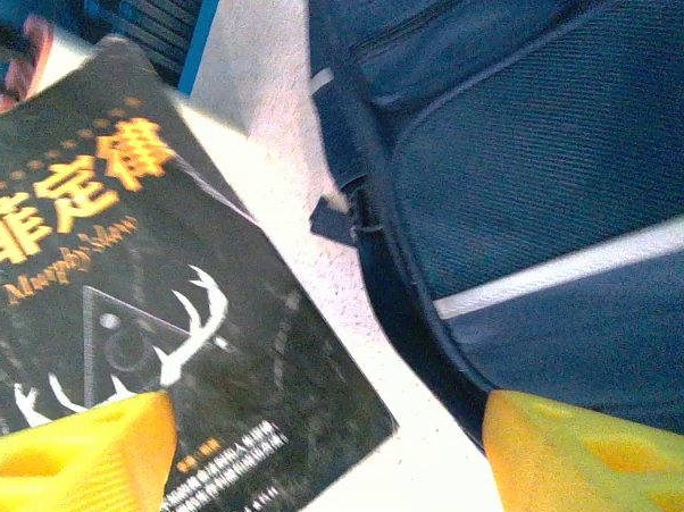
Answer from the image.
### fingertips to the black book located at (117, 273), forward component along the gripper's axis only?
About 9.1 cm

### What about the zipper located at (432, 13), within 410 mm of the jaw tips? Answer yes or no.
Yes

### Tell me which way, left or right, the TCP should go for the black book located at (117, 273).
Left

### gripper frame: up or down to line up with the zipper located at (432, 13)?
Up

